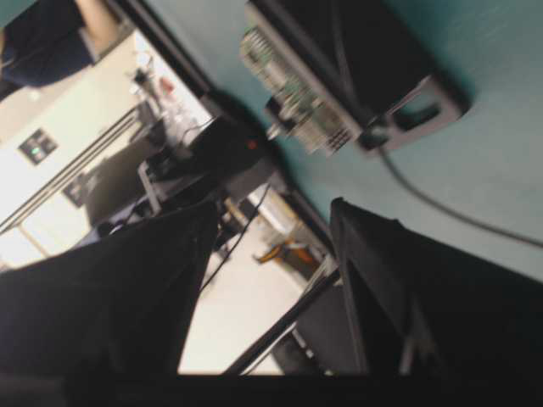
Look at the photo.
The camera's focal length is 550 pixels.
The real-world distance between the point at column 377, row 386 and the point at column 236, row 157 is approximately 0.380 m.
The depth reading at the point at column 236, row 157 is 0.441 m.
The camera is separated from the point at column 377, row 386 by 0.068 m.
